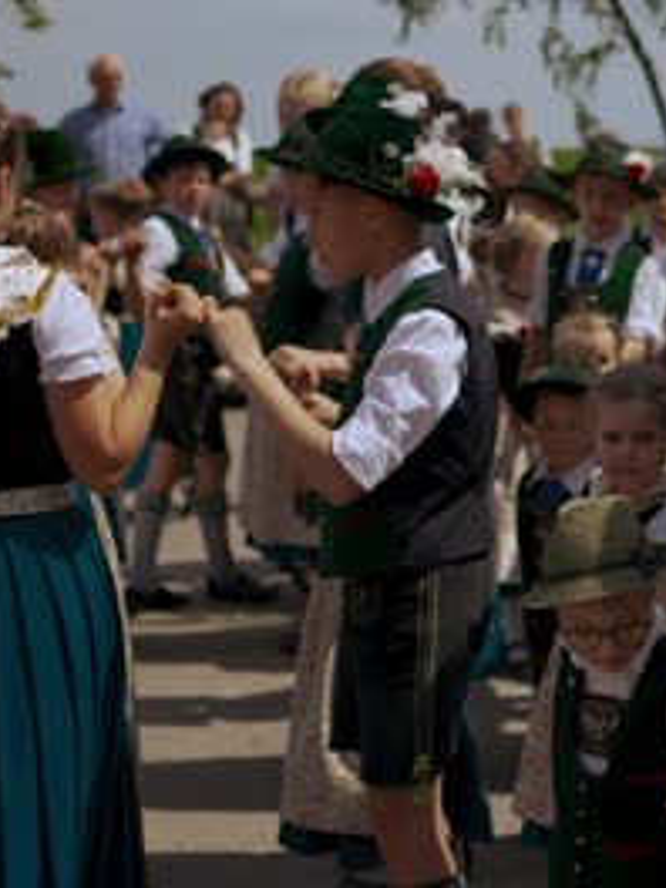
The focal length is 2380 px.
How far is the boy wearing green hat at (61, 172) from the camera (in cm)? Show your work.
Endpoints: (56, 127), (56, 210)
Physical size ≈ 21.5 cm
Apparent size = 210 - 127 = 83 px
Depth = focal length × physical size / apparent size = 2380 × 21.5 / 83 = 616.5 cm
